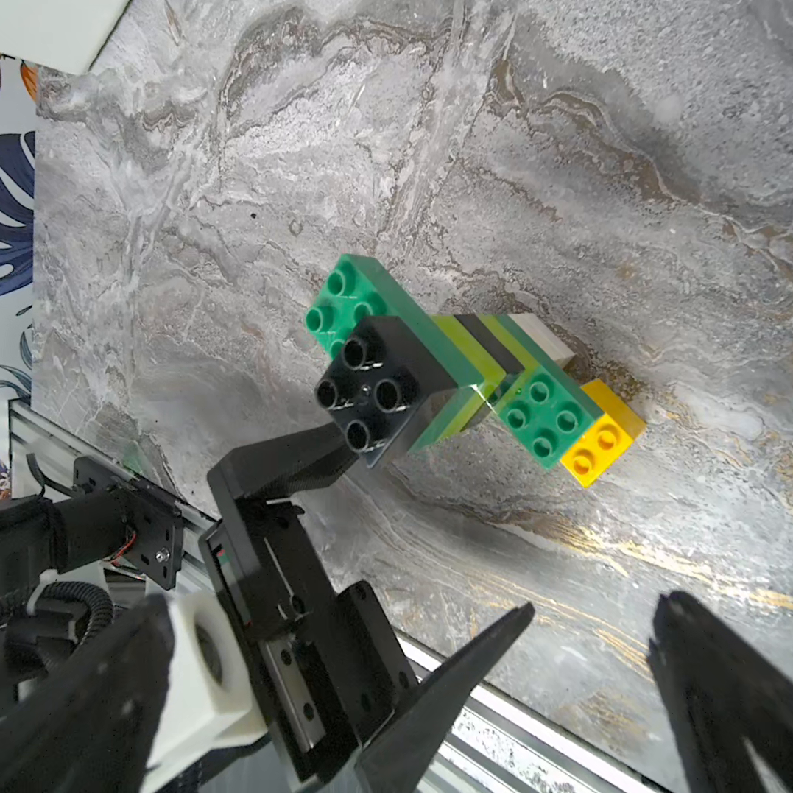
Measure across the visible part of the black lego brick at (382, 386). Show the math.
Physical span ~ 3.5 cm
Opposite edges: (339, 427), (425, 347)
Apparent span = sqrt((425 - 339)**2 + (427 - 347)**2) = 117 px
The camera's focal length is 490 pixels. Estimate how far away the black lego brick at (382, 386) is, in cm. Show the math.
Depth = focal length * physical span / apparent span = 490 * 3.5 / 117 = 14.7 cm
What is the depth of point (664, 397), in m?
0.245
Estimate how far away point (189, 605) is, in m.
0.173
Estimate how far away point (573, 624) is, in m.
0.273
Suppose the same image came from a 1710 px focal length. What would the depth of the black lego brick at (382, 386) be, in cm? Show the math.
Depth = focal length * physical span / apparent span = 1710 * 3.5 / 117 = 51.2 cm
